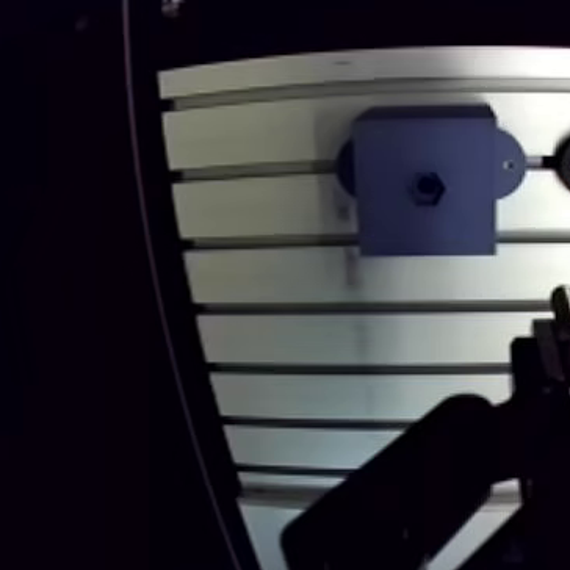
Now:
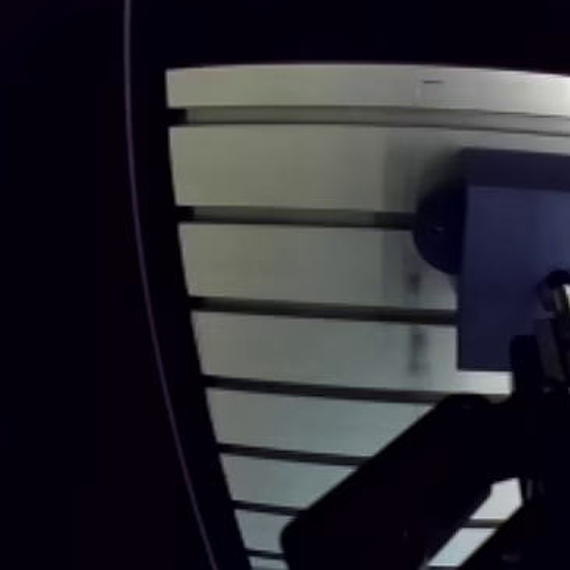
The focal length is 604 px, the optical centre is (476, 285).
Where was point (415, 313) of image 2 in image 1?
[347, 237]
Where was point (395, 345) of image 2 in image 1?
[334, 264]
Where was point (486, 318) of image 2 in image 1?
[376, 215]
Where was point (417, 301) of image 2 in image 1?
[347, 227]
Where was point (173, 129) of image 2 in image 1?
[165, 114]
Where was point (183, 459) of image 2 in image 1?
[181, 381]
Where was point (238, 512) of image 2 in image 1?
[226, 427]
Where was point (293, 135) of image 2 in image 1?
[249, 110]
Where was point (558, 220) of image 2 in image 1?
[417, 140]
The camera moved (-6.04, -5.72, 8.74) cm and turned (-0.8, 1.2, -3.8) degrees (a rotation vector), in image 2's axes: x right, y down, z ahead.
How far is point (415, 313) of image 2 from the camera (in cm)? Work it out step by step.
Match in image 1: (347, 237)
Lens distortion: small
Corrected for the turn = (347, 237) rotated by (0.8, -1.2, 3.8) degrees = (337, 219)
Parallax in y = 219 − 313 = -94 px
Pixels from centre = 219 − 285 = -66 px
Depth = (focal length × move down − pixels from centre × move ahead) / parallax = (604 × (-5.72) − (-66) × 8.74) / (-94) = (-3454.88 − (-576.84)) / (-94) = -2878.04 / (-94) = 30.6 cm
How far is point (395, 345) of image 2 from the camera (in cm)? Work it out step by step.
Match in image 1: (334, 264)
Lens distortion: small
Corrected for the turn = (334, 264) rotated by (0.8, -1.2, 3.8) degrees = (322, 246)
Parallax in y = 246 − 345 = -99 px
Pixels from centre = 246 − 285 = -39 px
Depth = (focal length × move down − pixels from centre × move ahead) / parallax = (604 × (-5.72) − (-39) × 8.74) / (-99) = (-3454.88 − (-340.86)) / (-99) = -3114.02 / (-99) = 31.5 cm
